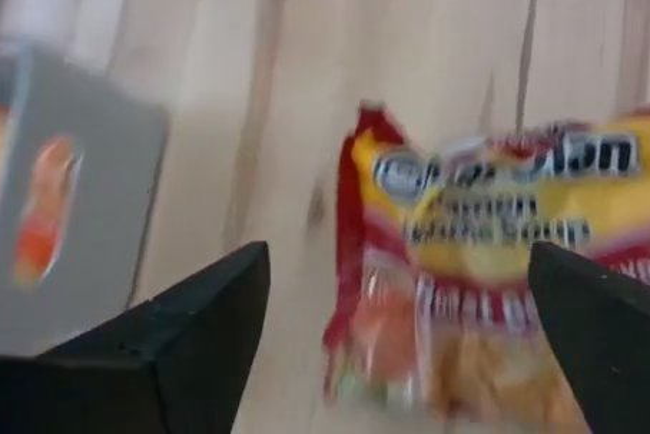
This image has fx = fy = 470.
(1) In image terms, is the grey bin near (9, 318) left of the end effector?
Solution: Yes.
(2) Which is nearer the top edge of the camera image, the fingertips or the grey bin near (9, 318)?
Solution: The fingertips.
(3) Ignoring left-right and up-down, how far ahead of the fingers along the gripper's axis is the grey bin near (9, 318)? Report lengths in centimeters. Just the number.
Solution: 5.0
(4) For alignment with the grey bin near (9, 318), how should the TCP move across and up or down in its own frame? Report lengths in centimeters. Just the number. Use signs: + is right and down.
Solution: (-14.5, 5.5)
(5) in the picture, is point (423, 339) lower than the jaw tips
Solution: Yes.
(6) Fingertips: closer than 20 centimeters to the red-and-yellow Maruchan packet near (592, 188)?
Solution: Yes.
